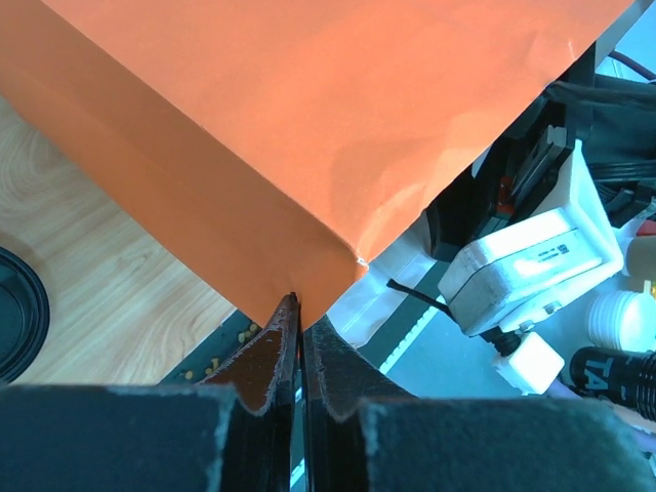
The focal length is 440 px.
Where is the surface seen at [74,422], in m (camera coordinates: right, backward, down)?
(-0.018, -0.030, 0.013)

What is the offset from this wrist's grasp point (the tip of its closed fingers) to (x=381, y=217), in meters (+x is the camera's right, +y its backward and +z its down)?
(0.023, 0.034, -0.026)

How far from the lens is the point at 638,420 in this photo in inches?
22.96

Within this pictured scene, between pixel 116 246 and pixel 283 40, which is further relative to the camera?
pixel 116 246

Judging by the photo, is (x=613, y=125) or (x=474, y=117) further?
(x=613, y=125)

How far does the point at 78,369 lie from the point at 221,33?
26.3 cm

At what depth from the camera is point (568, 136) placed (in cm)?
17.6

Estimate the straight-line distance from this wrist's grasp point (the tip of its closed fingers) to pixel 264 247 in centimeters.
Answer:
2.2

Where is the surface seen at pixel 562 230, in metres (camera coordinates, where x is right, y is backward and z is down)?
(0.081, -0.157, -0.005)

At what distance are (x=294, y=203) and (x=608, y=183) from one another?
157mm

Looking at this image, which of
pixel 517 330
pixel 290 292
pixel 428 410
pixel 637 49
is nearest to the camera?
pixel 428 410

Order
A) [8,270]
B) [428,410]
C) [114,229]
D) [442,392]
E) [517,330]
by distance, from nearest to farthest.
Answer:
1. [428,410]
2. [517,330]
3. [8,270]
4. [114,229]
5. [442,392]

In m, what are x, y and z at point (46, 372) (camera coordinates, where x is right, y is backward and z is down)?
(-0.189, -0.284, 0.085)

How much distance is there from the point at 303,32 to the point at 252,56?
1.8 cm

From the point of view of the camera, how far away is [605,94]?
190mm

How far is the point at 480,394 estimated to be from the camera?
0.544m

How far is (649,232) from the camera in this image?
0.754 m

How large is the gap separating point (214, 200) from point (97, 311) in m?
0.209

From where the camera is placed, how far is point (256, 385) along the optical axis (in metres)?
0.075

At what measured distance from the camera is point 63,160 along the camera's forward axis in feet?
0.934

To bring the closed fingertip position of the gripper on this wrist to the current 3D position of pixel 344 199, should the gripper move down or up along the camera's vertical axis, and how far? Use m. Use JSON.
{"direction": "up", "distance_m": 0.031}

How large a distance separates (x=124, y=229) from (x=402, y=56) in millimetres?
245

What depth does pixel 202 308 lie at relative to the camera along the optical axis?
13.55 inches

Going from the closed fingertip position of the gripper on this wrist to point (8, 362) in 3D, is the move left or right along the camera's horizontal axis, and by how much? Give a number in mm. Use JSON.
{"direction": "left", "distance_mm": 181}

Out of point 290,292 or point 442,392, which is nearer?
point 290,292

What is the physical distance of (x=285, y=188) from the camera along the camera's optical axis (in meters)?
0.115

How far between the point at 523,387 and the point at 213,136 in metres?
0.154
